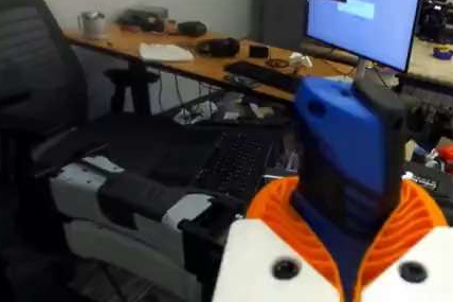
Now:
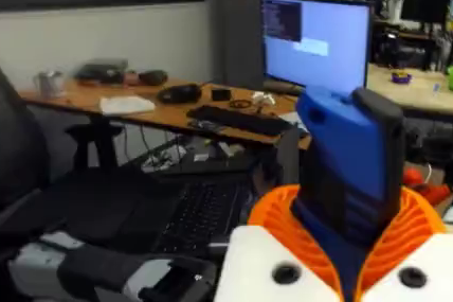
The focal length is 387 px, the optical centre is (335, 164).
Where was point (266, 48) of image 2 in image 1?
[309, 7]
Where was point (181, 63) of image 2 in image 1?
[220, 16]
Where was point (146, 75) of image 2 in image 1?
[185, 26]
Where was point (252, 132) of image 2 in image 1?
[287, 92]
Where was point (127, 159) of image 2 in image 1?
[160, 109]
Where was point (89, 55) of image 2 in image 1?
[132, 1]
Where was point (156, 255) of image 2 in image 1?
[196, 190]
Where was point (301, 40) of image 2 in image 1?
[346, 1]
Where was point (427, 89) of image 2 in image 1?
out of view
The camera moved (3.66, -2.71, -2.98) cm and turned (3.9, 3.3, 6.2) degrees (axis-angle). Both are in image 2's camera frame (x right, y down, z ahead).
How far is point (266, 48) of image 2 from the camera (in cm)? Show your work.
In image 1: (309, 7)
Lens distortion: small
Without the rotation = (309, 7) rotated by (-3.9, -3.3, -6.2) degrees = (272, 41)
Disparity in y = 41 − 48 = -7 px, too small to triangulate
Estimated depth ≈ 189.2 cm
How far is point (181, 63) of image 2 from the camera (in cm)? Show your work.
In image 1: (220, 16)
Lens distortion: small
Without the rotation = (220, 16) rotated by (-3.9, -3.3, -6.2) degrees = (184, 57)
Disparity in y = 57 − 63 = -6 px, too small to triangulate
Estimated depth ≈ 335.9 cm
